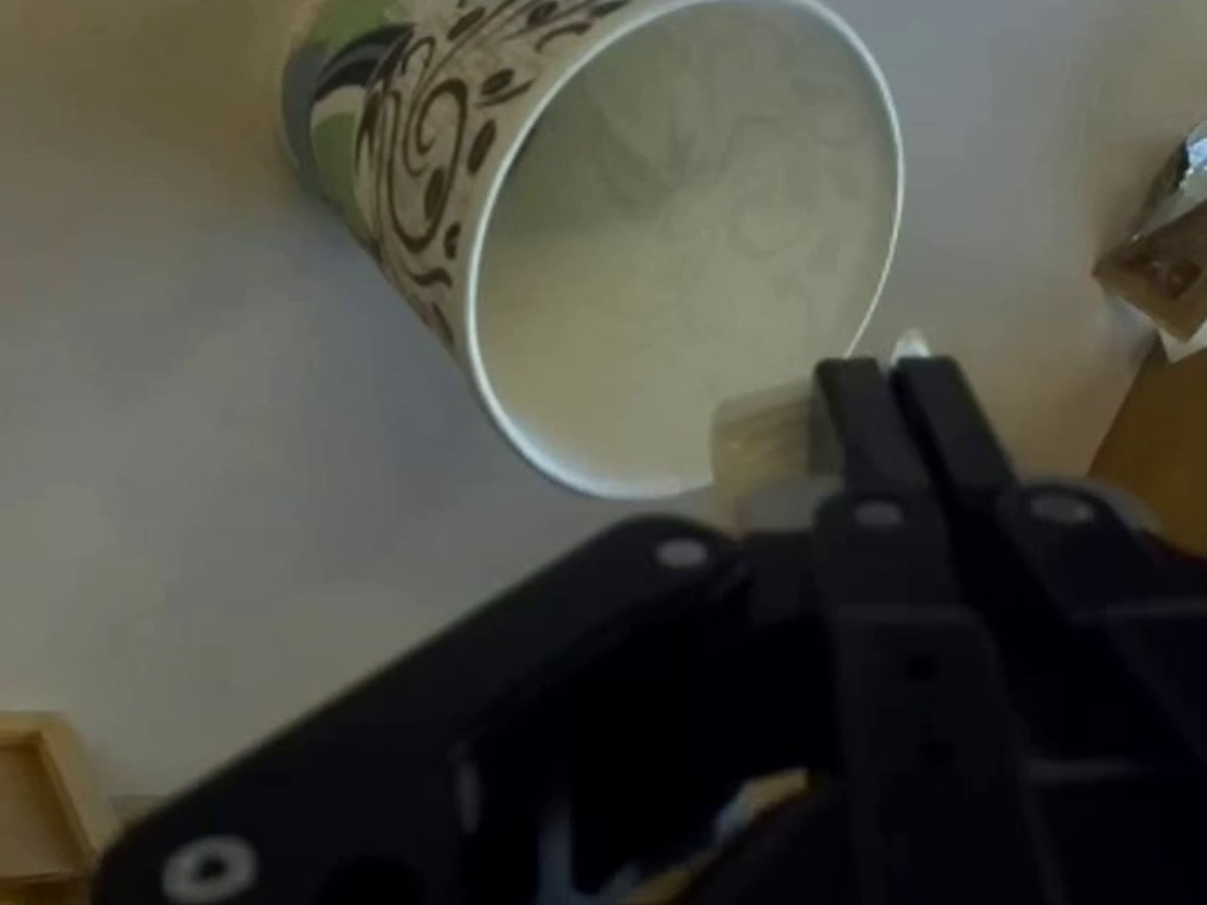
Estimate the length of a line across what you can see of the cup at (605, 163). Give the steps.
True size ≈ 8.2 cm
Edges: (417, 313), (811, 0)
Apparent size = √((811 - 417)² + (313 - 0)²) = 503 px
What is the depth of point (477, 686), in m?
0.10
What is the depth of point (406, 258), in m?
0.24
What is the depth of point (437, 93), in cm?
23.4
